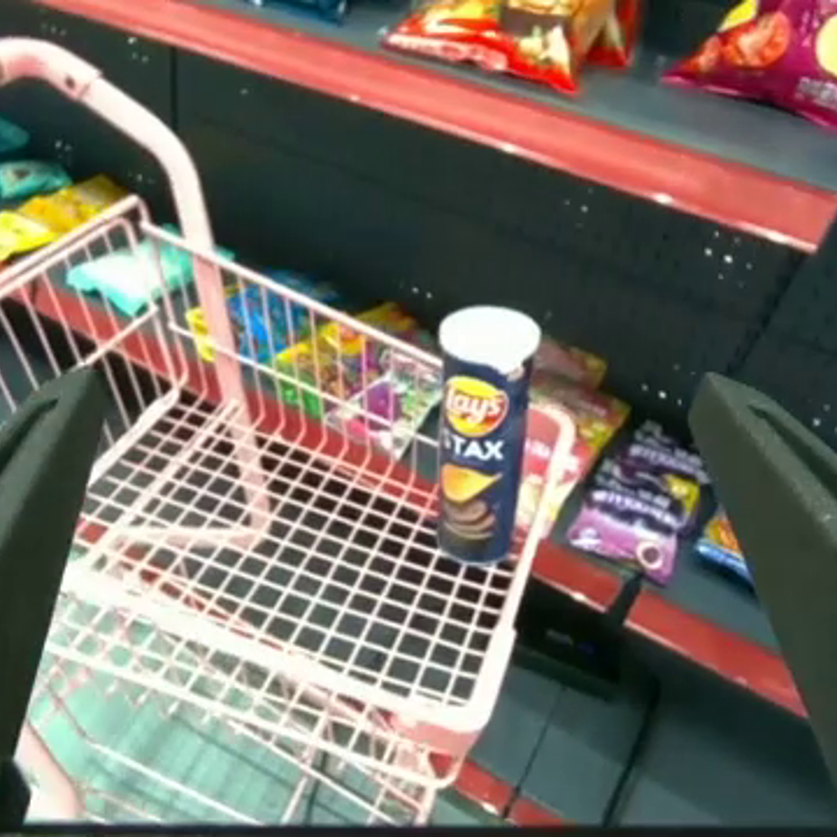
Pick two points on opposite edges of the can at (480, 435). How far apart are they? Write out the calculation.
Real size: about 6.2 cm
Endpoints: (440, 430), (523, 441)
Size in the image = sqrt((523 - 440)^2 + (441 - 430)^2) = 84 px
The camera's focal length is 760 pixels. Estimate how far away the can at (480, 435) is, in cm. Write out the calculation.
Depth = focal length * real size / size in the image = 760 * 6.2 / 84 = 56.1 cm
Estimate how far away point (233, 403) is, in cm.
80.4
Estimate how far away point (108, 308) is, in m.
0.96
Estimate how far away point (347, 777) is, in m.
1.06
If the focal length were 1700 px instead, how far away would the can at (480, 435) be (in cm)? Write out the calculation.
Depth = focal length * real size / size in the image = 1700 * 6.2 / 84 = 125.5 cm
